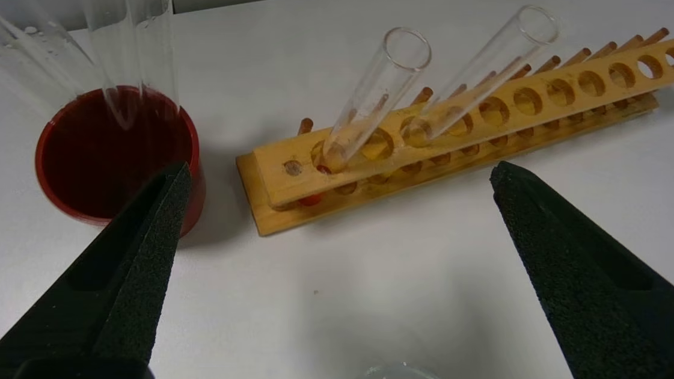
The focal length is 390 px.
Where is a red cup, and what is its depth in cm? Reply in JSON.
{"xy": [101, 157], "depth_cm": 23.7}
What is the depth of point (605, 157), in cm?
36.5
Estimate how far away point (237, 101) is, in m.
0.327
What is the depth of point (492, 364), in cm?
28.3
